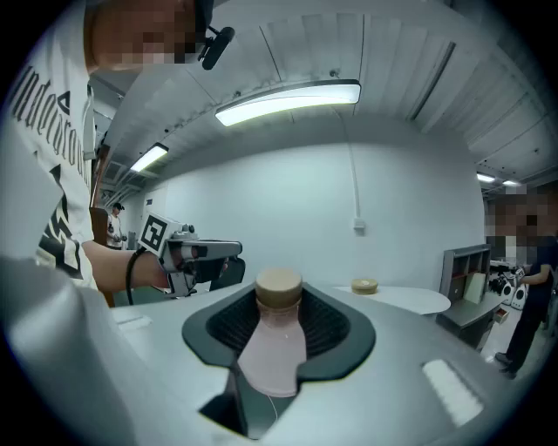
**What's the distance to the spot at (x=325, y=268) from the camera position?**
1.161 m.

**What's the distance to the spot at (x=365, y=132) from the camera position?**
1.155 m.

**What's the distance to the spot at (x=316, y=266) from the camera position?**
1.189 m.

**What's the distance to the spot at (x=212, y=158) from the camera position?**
1.748 m.

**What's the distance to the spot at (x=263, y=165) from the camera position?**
1.470 m.

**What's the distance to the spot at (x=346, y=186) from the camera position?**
1.179 m.

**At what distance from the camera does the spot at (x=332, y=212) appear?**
1.197 m.

